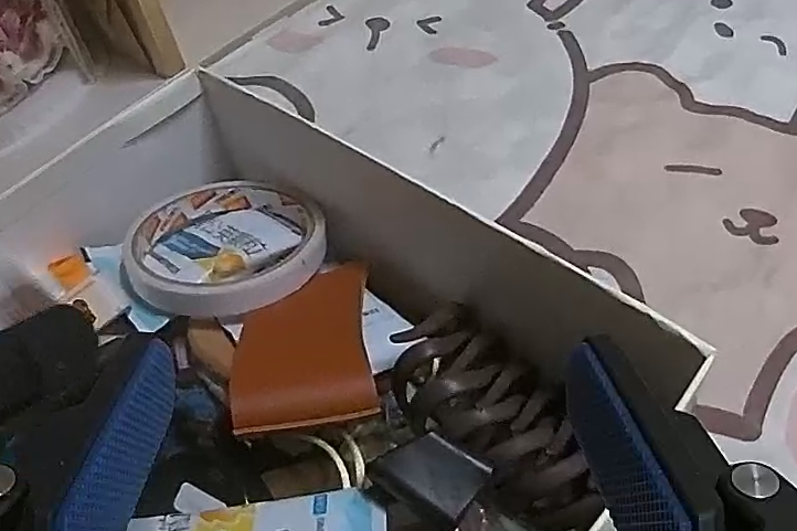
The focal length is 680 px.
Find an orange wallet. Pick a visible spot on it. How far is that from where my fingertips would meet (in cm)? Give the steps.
Where the fingertips would meet: pixel (380, 355), depth ≈ 12.9 cm
Orange wallet: pixel (303, 372), depth ≈ 20.8 cm
Ahead = object depth - fingertip depth = 20.8 - 12.9 = 7.9 cm
Right of the fingertips ≈ -2.4 cm
Down from the fingertips ≈ 2.8 cm
Total distance = √(ahead² + right² + down²) = √(7.9² + (-2.4)² + 2.8²) = 8.7 cm
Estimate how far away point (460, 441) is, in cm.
19.8
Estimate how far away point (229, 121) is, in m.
0.327
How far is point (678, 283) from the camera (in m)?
0.327
